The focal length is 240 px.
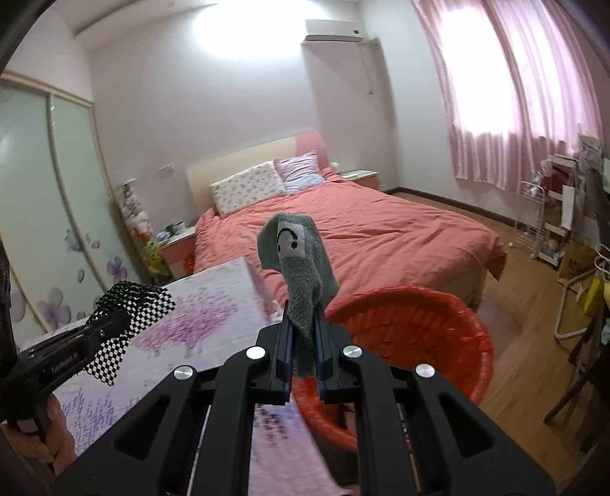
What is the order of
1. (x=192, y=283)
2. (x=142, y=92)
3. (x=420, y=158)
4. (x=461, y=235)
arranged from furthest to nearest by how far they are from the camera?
(x=420, y=158) > (x=142, y=92) > (x=461, y=235) > (x=192, y=283)

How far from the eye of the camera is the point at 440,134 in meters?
2.143

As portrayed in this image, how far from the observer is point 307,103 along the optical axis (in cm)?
232.6

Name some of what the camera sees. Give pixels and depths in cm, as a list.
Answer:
- grey sock [301, 267]: 10.9 cm

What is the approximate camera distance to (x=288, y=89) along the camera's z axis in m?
2.196

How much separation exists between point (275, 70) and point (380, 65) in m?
1.478

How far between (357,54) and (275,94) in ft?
4.385

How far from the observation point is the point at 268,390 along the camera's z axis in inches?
2.51

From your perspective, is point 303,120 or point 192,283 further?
point 303,120

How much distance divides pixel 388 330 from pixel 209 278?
0.436 m

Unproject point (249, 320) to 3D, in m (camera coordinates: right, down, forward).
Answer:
(-0.097, 0.125, 0.387)

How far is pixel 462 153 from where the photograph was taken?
75.19 inches

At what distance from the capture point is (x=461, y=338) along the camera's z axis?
275 mm

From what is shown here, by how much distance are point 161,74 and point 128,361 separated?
8.928ft

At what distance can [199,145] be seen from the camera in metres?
2.092

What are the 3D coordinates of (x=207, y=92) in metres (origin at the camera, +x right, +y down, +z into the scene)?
(-1.025, -1.629, 1.917)

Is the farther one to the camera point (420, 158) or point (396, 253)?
point (420, 158)

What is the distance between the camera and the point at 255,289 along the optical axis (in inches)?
19.06
